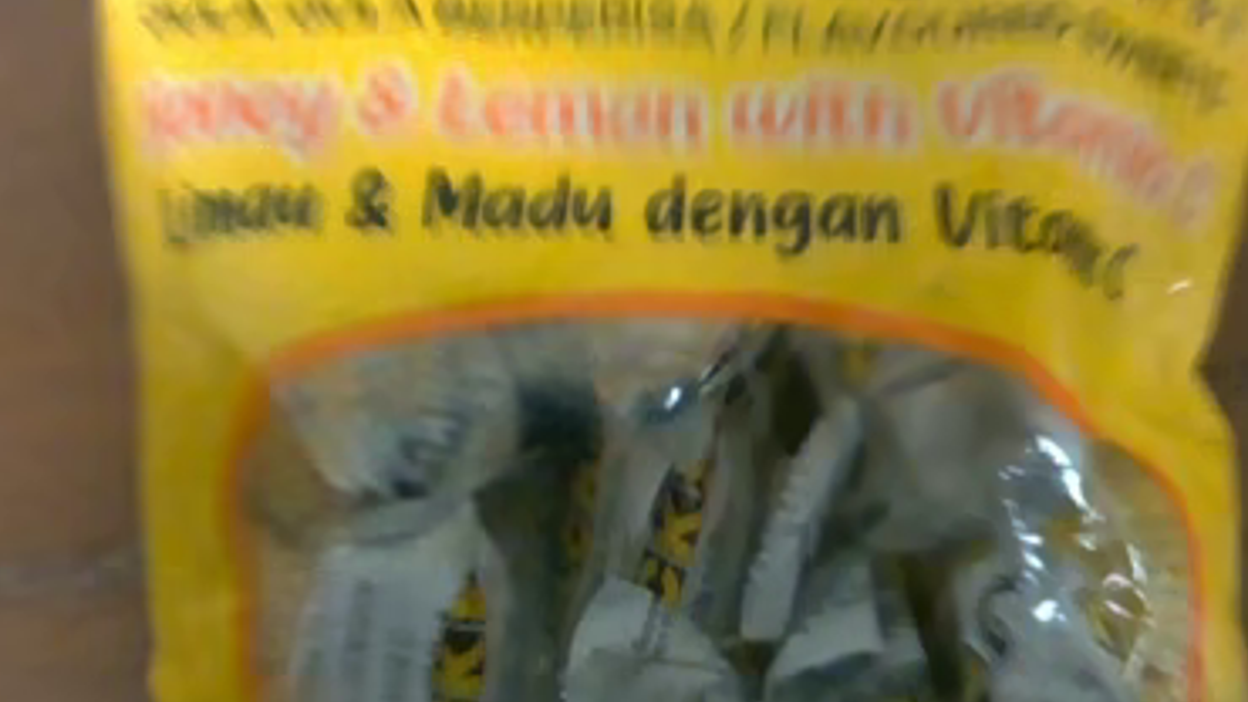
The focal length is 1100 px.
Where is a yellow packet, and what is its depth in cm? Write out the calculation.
Pixel: (683, 133)
Edge pixels: (143, 416), (1219, 416)
Size in the image = 1219 - 143 = 1076 px
Actual size: about 8.5 cm
Depth = focal length * actual size / size in the image = 1100 * 8.5 / 1076 = 8.7 cm
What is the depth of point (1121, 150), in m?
0.086
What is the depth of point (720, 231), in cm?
8.3
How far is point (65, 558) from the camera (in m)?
0.109
